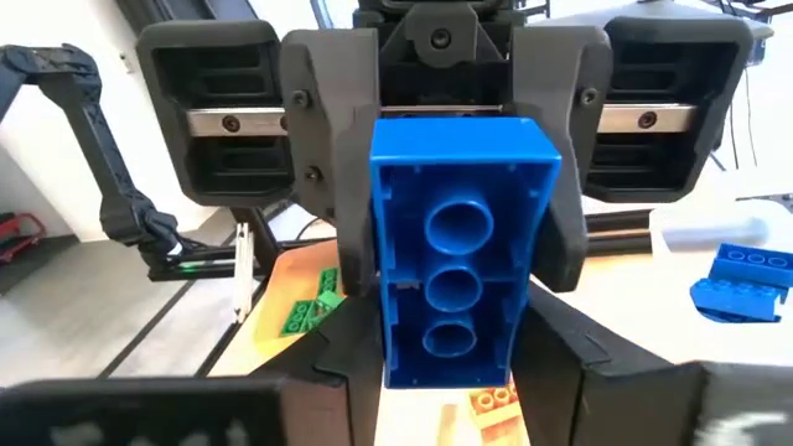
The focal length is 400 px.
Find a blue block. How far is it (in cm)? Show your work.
Location: (464, 169)
Endpoints: (378, 252), (532, 252)
Apparent span = 532 - 378 = 154 px
Actual span ≈ 3.0 cm
Depth = focal length · actual span / apparent span = 400 · 3.0 / 154 = 7.8 cm
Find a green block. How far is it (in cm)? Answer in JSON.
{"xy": [301, 314], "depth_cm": 54.2}
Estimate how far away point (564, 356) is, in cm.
6.6
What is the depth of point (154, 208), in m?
0.72
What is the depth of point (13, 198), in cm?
300.2
